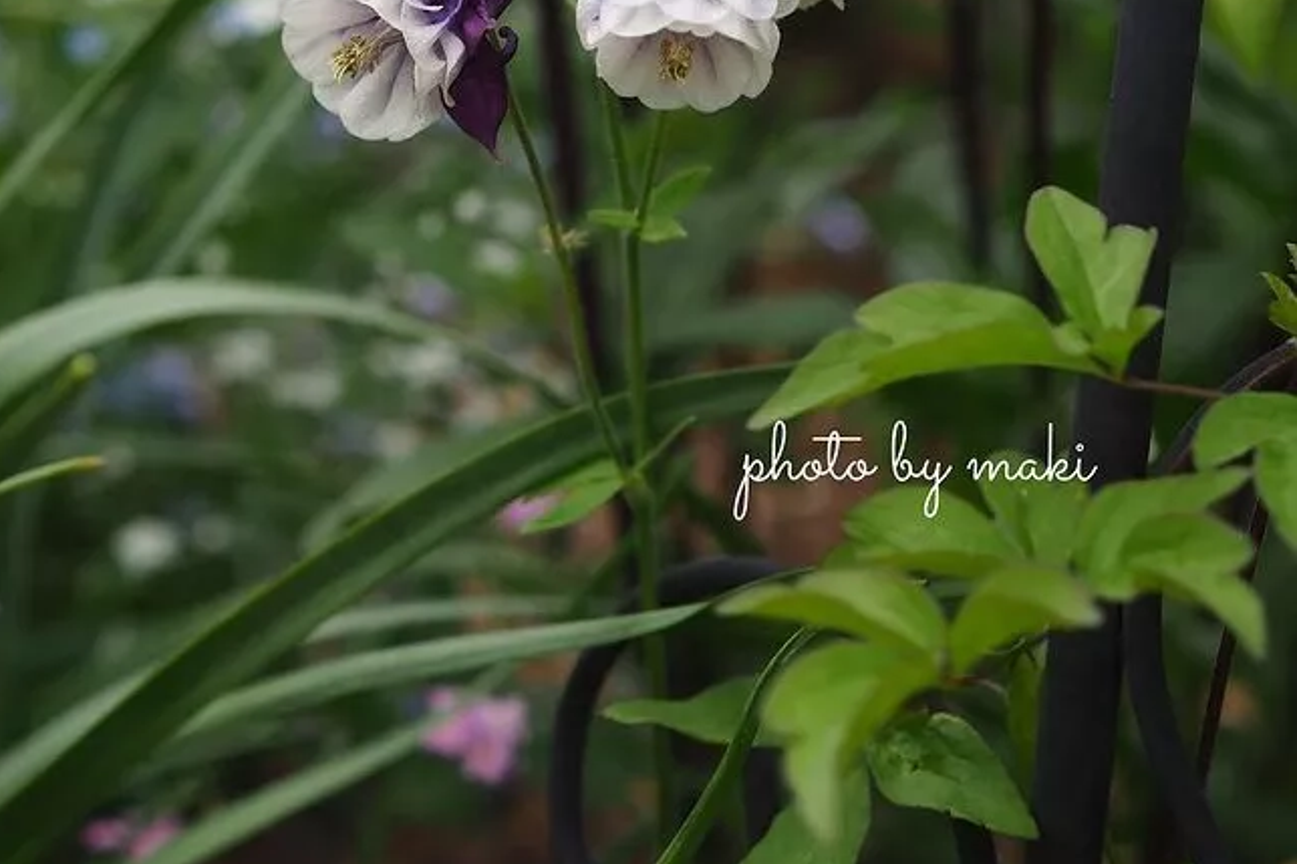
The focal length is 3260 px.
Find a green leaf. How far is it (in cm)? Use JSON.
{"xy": [391, 669], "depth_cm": 69.6}
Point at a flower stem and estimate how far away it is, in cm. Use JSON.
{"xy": [643, 452], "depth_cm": 66.2}
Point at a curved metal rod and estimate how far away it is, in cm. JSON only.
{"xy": [758, 798], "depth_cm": 68.2}
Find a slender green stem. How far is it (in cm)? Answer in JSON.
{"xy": [625, 194], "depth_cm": 62.3}
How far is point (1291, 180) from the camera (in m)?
0.91
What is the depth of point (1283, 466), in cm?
54.6
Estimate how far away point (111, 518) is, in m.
1.09
